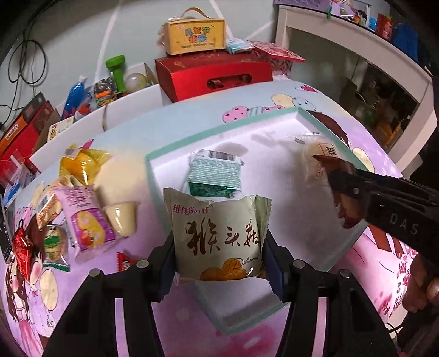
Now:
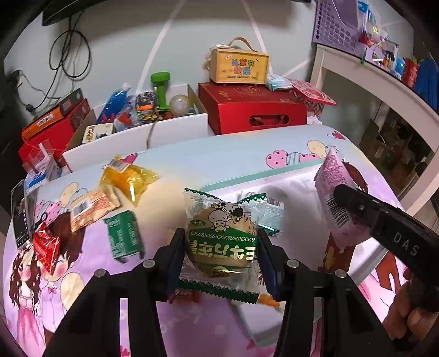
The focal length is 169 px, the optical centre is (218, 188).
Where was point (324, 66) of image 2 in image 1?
[288, 25]
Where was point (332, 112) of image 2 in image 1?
[304, 72]
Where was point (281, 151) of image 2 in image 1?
[241, 107]
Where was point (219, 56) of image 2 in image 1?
[170, 28]
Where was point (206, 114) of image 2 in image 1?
[158, 85]
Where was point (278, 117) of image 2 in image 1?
[239, 78]
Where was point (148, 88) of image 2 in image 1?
[105, 75]
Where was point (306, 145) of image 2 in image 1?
[270, 98]
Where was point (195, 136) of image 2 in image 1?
[149, 109]
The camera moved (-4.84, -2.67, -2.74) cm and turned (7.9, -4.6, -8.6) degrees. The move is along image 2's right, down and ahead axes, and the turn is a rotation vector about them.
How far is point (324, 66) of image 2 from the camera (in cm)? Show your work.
Match in image 1: (288, 25)
Lens distortion: too large to triangulate
Depth ≈ 50.0 cm
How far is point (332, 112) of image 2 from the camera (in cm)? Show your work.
Match in image 1: (304, 72)
Lens distortion: too large to triangulate
Depth ≈ 88.8 cm
